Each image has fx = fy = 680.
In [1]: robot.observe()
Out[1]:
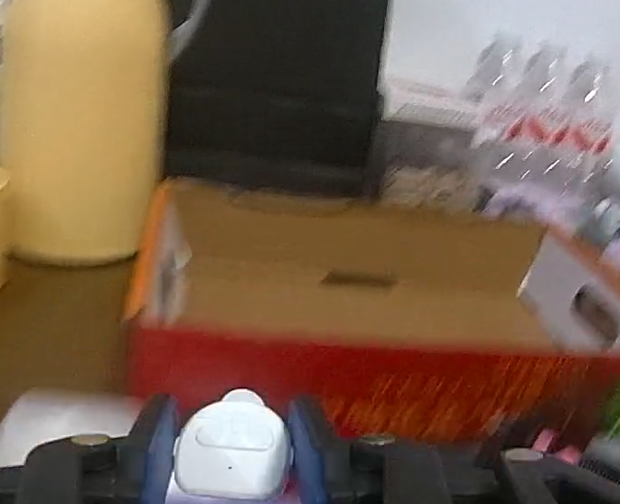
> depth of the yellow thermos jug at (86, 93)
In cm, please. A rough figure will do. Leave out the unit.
47
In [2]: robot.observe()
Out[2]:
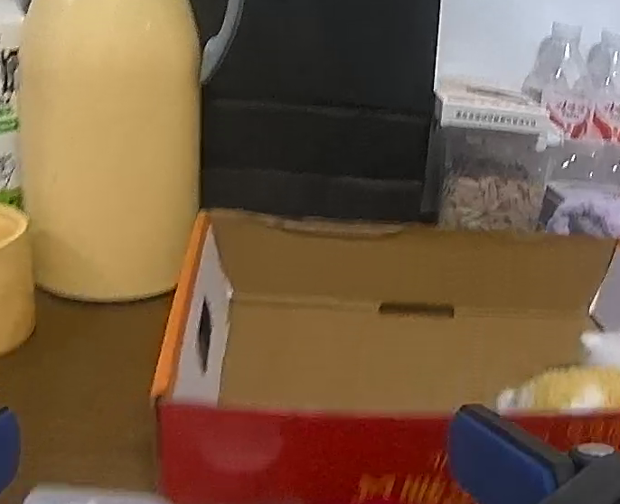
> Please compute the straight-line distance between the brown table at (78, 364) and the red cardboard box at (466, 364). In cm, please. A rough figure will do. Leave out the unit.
26
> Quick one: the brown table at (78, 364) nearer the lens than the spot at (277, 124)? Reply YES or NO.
YES
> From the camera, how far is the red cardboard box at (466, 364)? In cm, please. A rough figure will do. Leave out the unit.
45
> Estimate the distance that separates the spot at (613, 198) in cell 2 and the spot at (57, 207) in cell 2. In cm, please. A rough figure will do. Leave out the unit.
54
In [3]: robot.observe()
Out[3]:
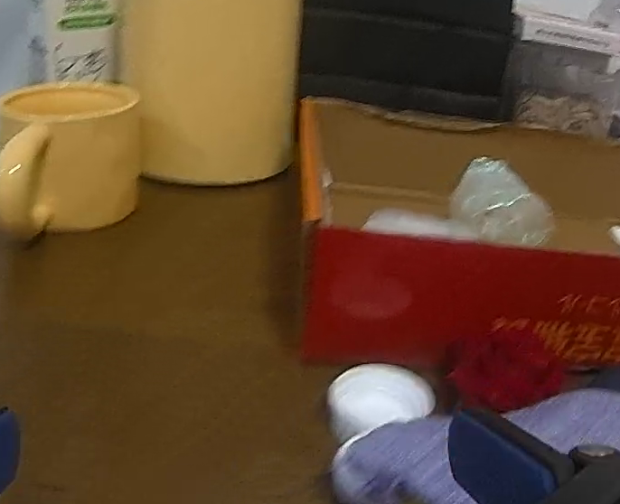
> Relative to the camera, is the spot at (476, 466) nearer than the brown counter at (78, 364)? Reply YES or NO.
YES
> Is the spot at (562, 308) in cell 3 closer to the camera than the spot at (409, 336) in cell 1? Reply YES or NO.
YES
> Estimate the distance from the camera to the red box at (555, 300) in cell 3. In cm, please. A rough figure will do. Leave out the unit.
30
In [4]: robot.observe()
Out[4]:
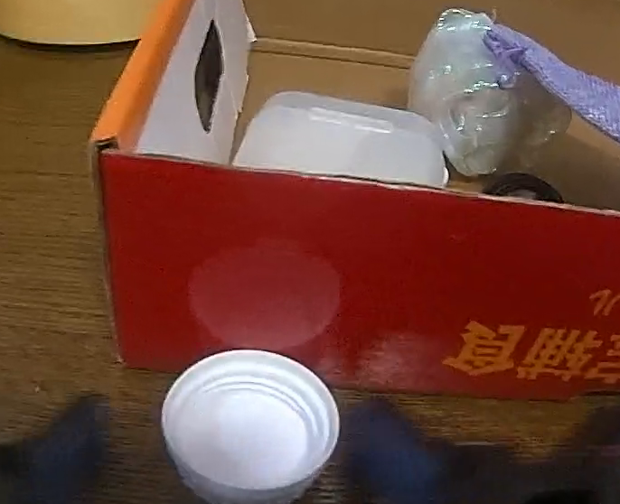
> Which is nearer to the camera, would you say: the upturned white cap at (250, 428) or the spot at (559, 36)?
upturned white cap at (250, 428)
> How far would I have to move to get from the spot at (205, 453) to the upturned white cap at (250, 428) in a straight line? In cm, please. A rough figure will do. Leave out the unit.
1
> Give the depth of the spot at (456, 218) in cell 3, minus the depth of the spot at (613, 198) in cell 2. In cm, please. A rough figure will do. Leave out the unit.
-24
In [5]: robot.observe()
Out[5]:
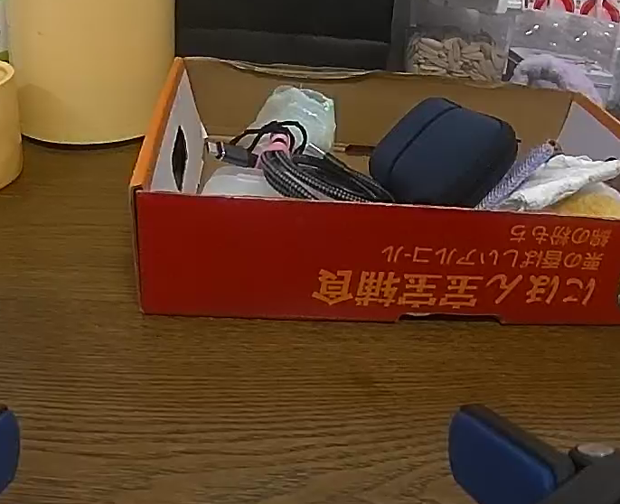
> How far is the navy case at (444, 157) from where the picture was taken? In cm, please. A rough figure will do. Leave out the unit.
35
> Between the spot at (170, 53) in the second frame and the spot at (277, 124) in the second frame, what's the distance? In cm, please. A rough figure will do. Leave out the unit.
17
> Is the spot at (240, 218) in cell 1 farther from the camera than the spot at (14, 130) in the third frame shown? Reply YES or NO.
YES
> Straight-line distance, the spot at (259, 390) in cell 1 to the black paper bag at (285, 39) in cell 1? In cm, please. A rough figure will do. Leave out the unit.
41
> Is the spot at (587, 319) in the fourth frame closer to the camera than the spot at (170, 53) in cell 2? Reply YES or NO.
YES
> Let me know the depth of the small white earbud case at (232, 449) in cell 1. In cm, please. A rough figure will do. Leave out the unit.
12
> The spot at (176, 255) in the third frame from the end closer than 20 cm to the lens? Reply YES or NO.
NO
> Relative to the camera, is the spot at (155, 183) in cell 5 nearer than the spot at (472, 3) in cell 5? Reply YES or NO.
YES
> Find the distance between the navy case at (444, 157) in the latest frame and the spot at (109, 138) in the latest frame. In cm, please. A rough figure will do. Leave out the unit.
28
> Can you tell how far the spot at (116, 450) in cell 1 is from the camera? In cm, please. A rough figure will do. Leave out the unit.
11
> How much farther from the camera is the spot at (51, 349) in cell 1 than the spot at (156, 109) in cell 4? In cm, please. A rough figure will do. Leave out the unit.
22
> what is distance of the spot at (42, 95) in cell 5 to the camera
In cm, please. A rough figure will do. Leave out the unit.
49
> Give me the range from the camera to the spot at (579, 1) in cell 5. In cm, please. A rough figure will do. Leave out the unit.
68
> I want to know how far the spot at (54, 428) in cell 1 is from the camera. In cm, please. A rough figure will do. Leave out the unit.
26
